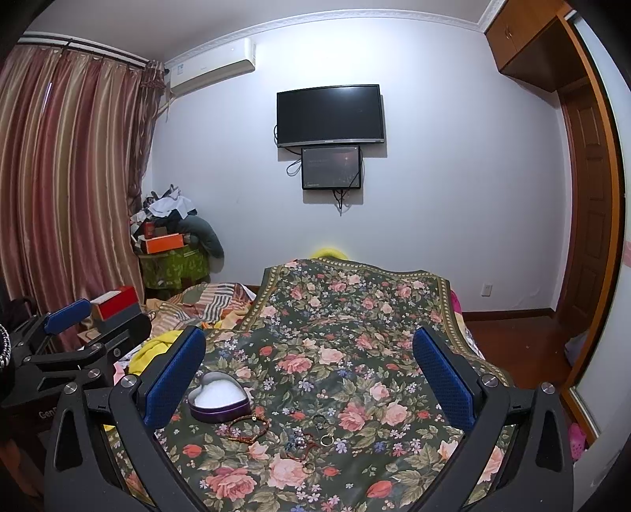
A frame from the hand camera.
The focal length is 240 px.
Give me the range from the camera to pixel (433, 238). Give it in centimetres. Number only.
152
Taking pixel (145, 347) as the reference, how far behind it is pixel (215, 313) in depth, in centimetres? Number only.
56
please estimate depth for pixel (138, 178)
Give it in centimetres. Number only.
175
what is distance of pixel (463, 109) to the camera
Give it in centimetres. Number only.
123
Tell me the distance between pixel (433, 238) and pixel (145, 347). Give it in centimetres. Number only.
170
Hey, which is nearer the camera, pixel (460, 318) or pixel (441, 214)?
pixel (460, 318)
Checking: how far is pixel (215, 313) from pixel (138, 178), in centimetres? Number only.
163
